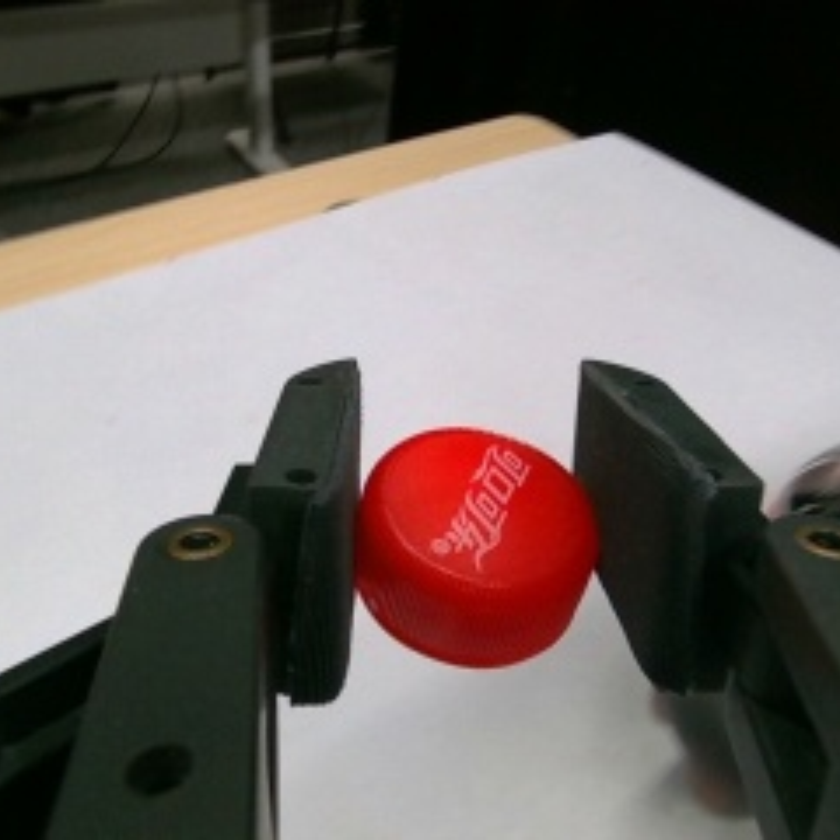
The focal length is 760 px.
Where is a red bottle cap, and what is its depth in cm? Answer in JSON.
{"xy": [477, 544], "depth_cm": 9.1}
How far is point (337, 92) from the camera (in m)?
2.137
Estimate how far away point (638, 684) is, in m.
0.284
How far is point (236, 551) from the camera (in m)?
0.071
